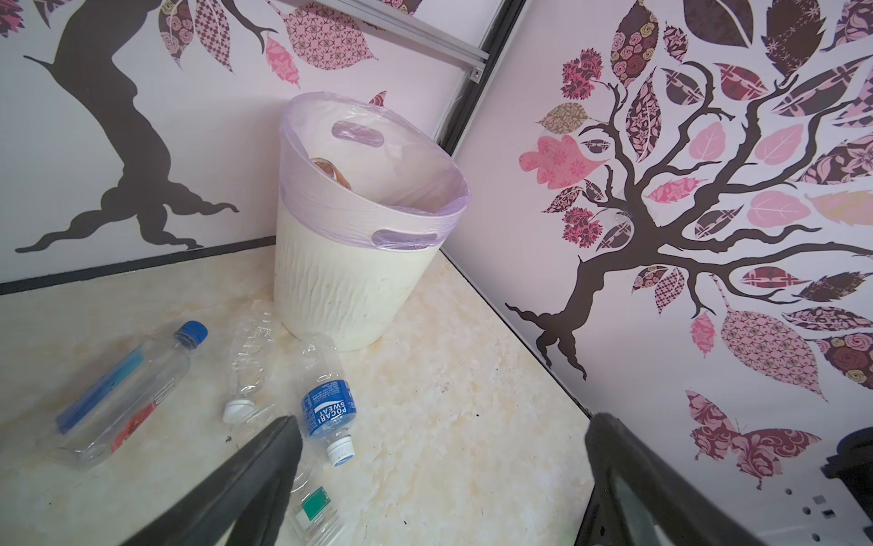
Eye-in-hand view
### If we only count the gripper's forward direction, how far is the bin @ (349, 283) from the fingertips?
Along where the gripper points, the separation between its tips and the bin @ (349, 283) is 0.289 meters.

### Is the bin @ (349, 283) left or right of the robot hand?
Measured against the claw, the bin @ (349, 283) lies left.

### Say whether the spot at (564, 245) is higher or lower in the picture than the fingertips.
In the picture, the spot at (564, 245) appears higher than the fingertips.

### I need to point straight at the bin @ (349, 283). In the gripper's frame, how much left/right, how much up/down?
The in-plane displacement from the gripper axis to the bin @ (349, 283) amounts to 0.120 meters to the left and 0.120 meters down.

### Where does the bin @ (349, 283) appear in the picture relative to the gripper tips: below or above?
In the picture, the bin @ (349, 283) is above the gripper tips.

